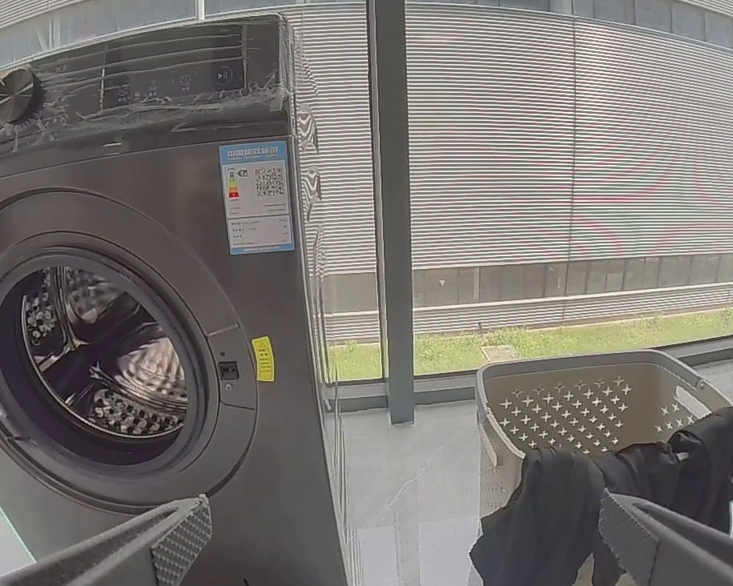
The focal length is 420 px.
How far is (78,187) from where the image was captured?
39.2 centimetres

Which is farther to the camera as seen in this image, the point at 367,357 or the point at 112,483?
the point at 367,357

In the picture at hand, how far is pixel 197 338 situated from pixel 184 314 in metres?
0.032

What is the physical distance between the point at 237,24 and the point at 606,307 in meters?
1.291

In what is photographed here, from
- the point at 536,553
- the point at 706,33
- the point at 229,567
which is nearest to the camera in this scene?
the point at 536,553

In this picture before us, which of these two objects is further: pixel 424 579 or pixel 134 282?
pixel 424 579

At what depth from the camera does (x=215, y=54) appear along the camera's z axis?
14.32 inches

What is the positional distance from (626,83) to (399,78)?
702 millimetres

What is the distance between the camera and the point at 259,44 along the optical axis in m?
0.368

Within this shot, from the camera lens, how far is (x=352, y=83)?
0.940m

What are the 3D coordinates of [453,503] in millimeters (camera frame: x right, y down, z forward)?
(182, 457, 833)

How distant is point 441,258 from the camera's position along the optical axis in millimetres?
1139

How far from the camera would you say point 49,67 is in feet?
1.159

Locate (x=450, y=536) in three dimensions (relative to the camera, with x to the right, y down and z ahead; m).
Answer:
(0.161, 0.486, 0.746)

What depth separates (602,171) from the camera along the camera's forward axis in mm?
1076

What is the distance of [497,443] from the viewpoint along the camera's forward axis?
52.5cm

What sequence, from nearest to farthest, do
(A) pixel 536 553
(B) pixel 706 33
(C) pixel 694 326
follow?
1. (A) pixel 536 553
2. (B) pixel 706 33
3. (C) pixel 694 326

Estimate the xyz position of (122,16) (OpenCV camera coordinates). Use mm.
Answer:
(-649, -717, 882)

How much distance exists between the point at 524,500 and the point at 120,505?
1.851 ft

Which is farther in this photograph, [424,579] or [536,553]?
[424,579]

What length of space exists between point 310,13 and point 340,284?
691 mm

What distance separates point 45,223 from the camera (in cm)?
40.8

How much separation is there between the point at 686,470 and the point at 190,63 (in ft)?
2.486
